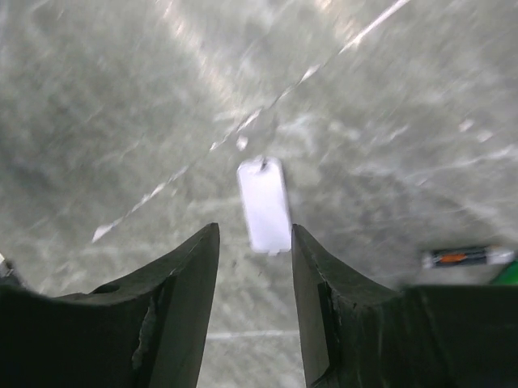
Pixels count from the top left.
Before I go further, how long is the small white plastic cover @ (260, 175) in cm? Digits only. 6.5
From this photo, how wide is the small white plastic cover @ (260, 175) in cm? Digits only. 2.9
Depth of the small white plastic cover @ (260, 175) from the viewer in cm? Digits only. 19.8
